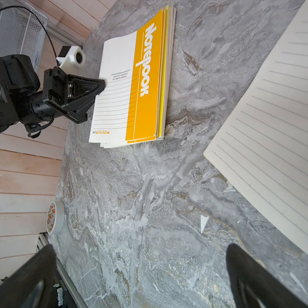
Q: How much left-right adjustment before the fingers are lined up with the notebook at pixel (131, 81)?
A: Best guess: 2.2 centimeters to the left.
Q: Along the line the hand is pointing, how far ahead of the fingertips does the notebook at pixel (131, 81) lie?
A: The notebook at pixel (131, 81): 27.0 centimeters.
